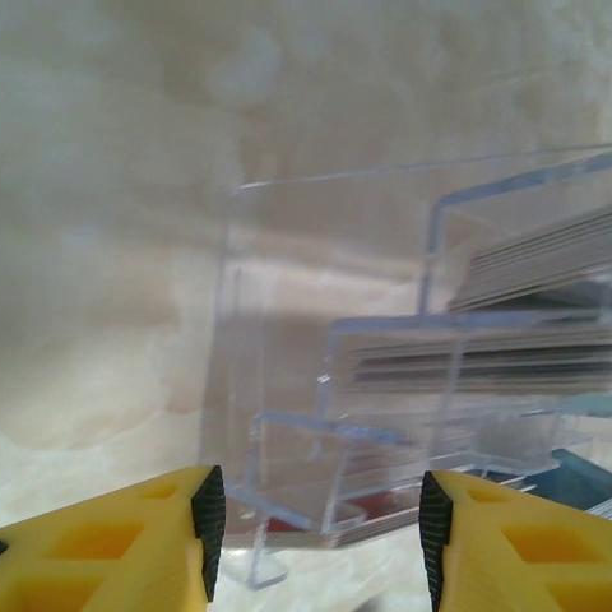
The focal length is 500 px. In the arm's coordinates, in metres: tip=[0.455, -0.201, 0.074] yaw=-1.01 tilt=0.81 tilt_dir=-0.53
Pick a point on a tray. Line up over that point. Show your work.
Tray: at (301, 254)
Where the gripper would land: (185, 421)
Offset right in the picture ≈ 0.038 m
Offset up in the picture ≈ 0.044 m
Picture right, in the arm's axes = (cos(yaw), sin(yaw)) = (cos(-1.01), sin(-1.01)) = (0.532, -0.847)
Picture up, in the arm's axes = (-sin(yaw), cos(yaw)) = (0.847, 0.532)
Move = offset right * picture right + offset up * picture up = 0.038 * (0.532, -0.847) + 0.044 * (0.847, 0.532) = (0.057, -0.009) m
Target = tip + move = (0.455, -0.201) + (0.057, -0.009) = (0.512, -0.210) m
Length of the move = sqrt(0.057^2 + (-0.009)^2) = 0.058 m
Lined up already (within 0.02 m)? 0.058 >= 0.02, so no
